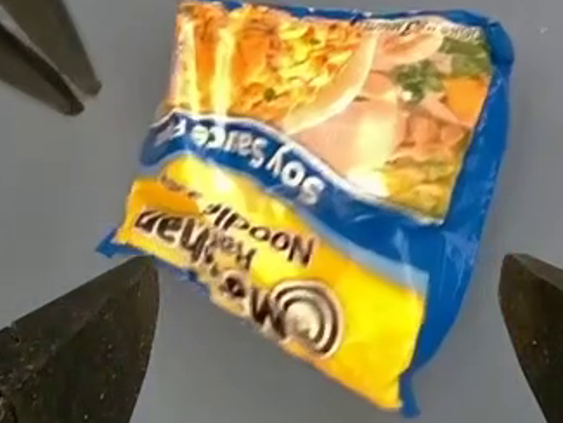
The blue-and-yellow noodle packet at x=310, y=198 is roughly 11.0 cm across.
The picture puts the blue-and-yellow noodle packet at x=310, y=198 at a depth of 16.0 cm.
